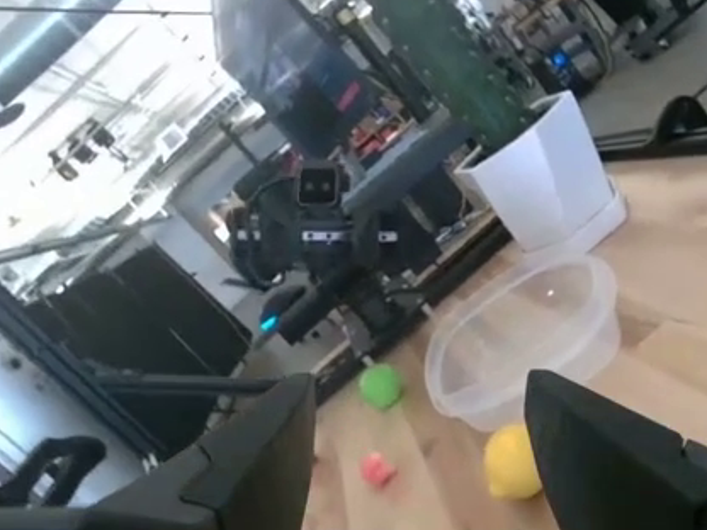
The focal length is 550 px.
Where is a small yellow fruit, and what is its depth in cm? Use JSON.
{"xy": [512, 474], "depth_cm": 34.4}
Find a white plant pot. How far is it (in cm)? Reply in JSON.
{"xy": [539, 180], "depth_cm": 54.2}
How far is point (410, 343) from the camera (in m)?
0.715
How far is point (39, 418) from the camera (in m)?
3.934
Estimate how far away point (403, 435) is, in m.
0.543
